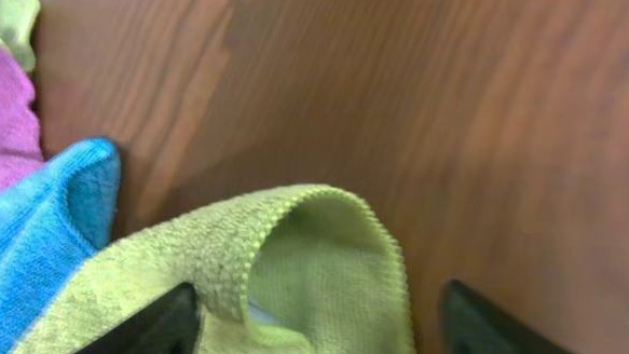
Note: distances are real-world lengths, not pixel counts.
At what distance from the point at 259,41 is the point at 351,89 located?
0.056 metres

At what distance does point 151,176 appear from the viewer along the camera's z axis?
0.578ft

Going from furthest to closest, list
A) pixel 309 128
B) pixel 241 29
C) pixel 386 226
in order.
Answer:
pixel 241 29 → pixel 309 128 → pixel 386 226

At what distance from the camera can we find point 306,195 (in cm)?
9.5

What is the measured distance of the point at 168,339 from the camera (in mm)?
76

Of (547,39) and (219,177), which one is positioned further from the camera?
(219,177)

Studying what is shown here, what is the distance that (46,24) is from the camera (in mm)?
265

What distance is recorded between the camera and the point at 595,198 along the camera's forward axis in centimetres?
9.3

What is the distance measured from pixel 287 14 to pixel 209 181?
0.271ft

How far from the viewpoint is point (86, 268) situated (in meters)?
0.125

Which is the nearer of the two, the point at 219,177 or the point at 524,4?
the point at 524,4

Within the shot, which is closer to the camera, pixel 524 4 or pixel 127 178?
pixel 524 4

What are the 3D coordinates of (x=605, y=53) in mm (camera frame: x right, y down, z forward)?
(83, -35, 99)

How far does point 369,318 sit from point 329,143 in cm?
6.3

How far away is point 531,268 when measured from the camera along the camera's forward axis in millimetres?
96

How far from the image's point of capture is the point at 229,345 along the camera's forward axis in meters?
0.116

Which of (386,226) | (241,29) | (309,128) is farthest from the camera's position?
(241,29)

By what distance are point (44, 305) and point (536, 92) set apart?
0.198 m

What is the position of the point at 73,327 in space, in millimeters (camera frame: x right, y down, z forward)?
(-83, 52, 119)

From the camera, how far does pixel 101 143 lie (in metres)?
0.191

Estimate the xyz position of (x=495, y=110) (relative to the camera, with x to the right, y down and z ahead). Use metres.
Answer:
(0.057, -0.021, 0.109)

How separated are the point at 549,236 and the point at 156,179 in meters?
0.164

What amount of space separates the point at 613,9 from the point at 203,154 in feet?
0.512
